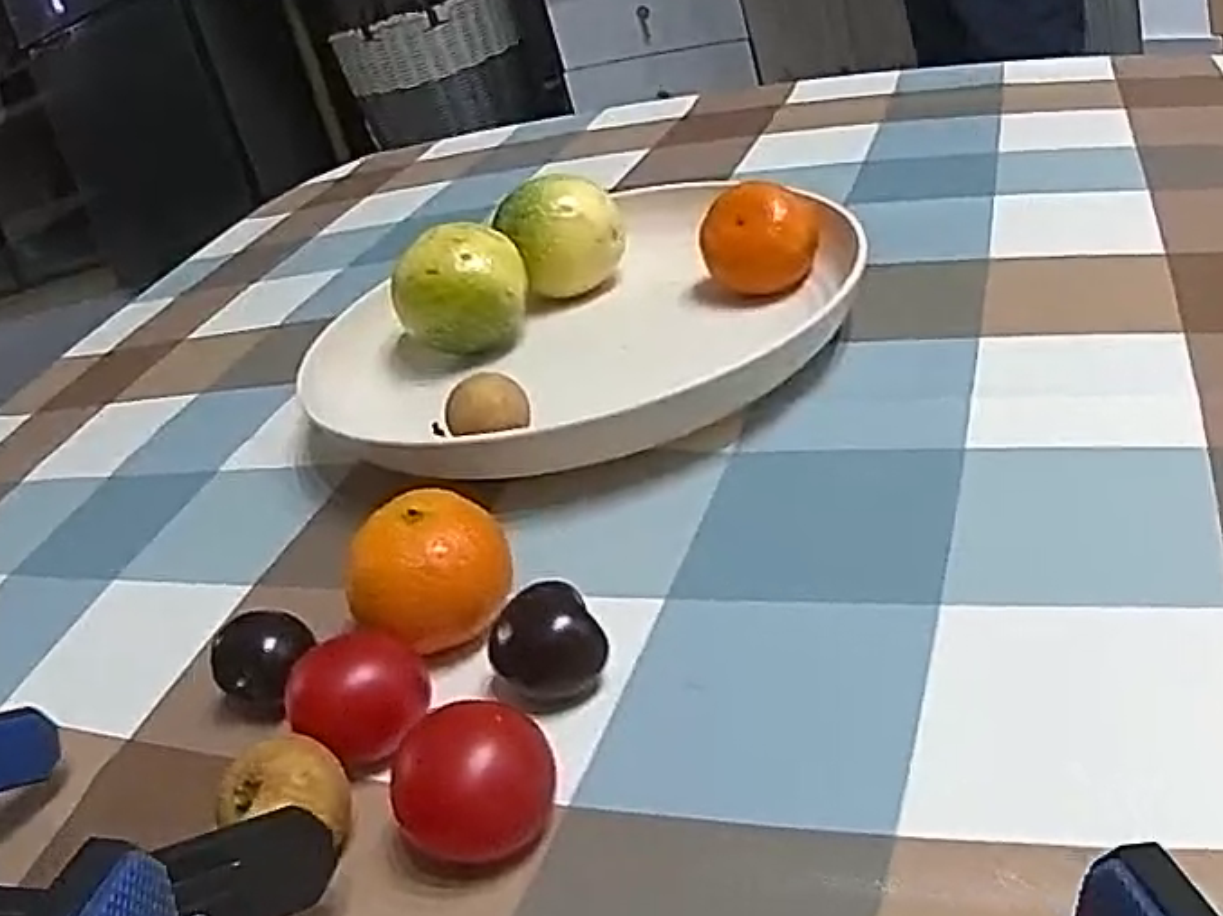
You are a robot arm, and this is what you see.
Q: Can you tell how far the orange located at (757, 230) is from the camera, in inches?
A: approx. 14.3 in
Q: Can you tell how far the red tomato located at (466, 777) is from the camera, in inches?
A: approx. 7.7 in
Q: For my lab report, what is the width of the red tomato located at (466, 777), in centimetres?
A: approx. 3.0 cm
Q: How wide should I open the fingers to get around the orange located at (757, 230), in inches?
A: approx. 1.6 in
